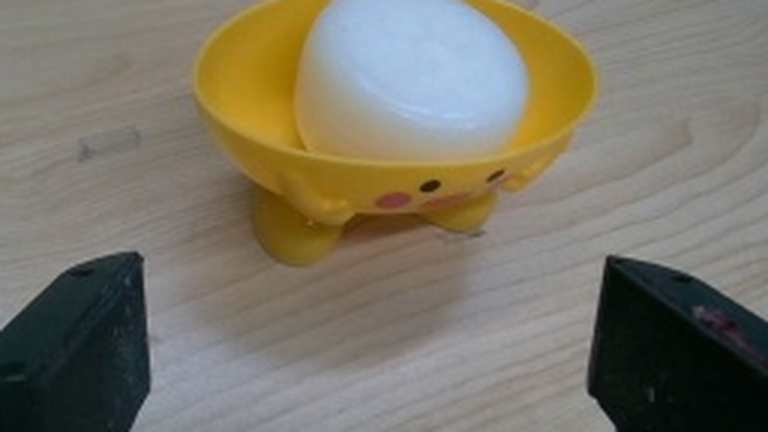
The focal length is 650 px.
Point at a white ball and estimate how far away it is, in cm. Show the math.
Pixel: (415, 70)
Endpoints: (302, 62), (526, 87)
Span in the image = sqrt((526 - 302)^2 + (87 - 62)^2) = 225 px
Real span ≈ 6.2 cm
Depth = focal length * real span / span in the image = 650 * 6.2 / 225 = 17.9 cm
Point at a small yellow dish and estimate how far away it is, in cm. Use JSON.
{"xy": [316, 190], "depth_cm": 17.1}
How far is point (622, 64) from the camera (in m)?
0.307
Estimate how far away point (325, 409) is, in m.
0.185
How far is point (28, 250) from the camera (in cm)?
19.3
